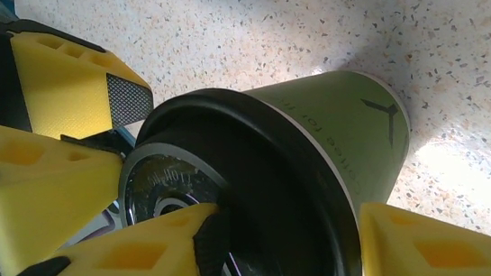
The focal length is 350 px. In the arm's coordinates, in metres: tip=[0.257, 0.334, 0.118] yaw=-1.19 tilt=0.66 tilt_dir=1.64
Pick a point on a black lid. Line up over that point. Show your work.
Black lid: pixel (263, 166)
Going straight down, the gripper lands at: (287, 219)
Offset right in the picture ≈ -0.006 m
Offset up in the picture ≈ 0.015 m
Picture right, in the arm's axes = (cos(yaw), sin(yaw)) = (cos(-1.19), sin(-1.19)) = (0.372, -0.928)
Picture up, in the arm's axes = (-sin(yaw), cos(yaw)) = (0.928, 0.372)
Move = offset right · picture right + offset up · picture up = -0.006 · (0.372, -0.928) + 0.015 · (0.928, 0.372) = (0.012, 0.011) m
Goal = tip + move = (0.257, 0.334) + (0.012, 0.011) = (0.269, 0.345) m
Distance to move = √(0.012² + 0.011²) = 0.016 m
Lined up before moving (within 0.02 m)? 0.016 < 0.02, so yes
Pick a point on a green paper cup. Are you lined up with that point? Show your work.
Green paper cup: pixel (358, 130)
Going straight down, the gripper lands at: (287, 219)
Offset right in the picture ≈ 0.000 m
Offset up in the picture ≈ 0.012 m
Picture right, in the arm's axes = (cos(yaw), sin(yaw)) = (cos(-1.19), sin(-1.19)) = (0.372, -0.928)
Picture up, in the arm's axes = (-sin(yaw), cos(yaw)) = (0.928, 0.372)
Move = offset right · picture right + offset up · picture up = 0.000 · (0.372, -0.928) + 0.012 · (0.928, 0.372) = (0.011, 0.004) m
Goal = tip + move = (0.257, 0.334) + (0.011, 0.004) = (0.268, 0.338) m
Distance to move = √(0.011² + 0.004²) = 0.012 m
Lined up (within 0.02 m)? 0.012 < 0.02, so yes
